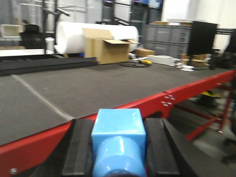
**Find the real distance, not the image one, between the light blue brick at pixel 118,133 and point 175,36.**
2.42 metres

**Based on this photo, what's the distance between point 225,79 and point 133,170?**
1.92 metres

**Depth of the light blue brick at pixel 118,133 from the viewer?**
0.10 metres

